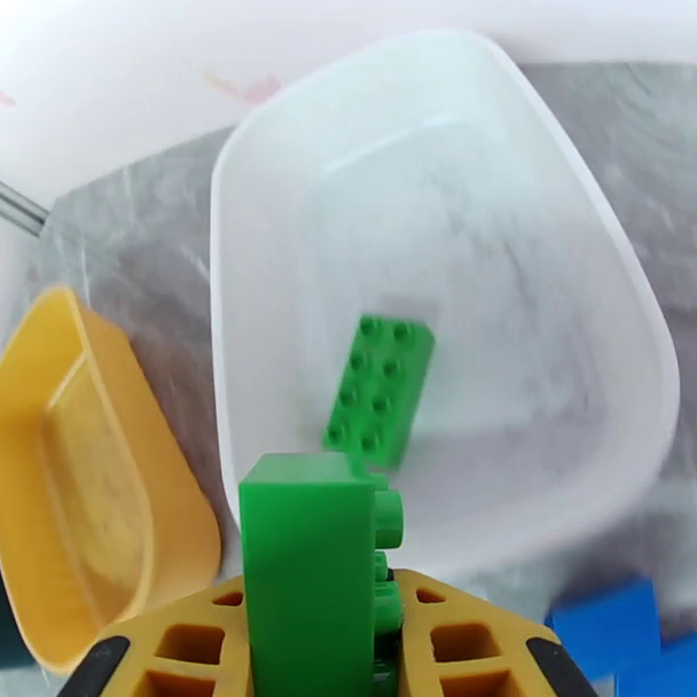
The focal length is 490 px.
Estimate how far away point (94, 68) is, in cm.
30.7
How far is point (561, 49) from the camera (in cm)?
22.5
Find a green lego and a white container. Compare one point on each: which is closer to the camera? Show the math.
Green lego: pixel (373, 415), depth ≈ 20.1 cm
White container: pixel (407, 182), depth ≈ 25.6 cm
Depths: 20.1 < 25.6
Closer to the camera: green lego
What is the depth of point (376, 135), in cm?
26.6
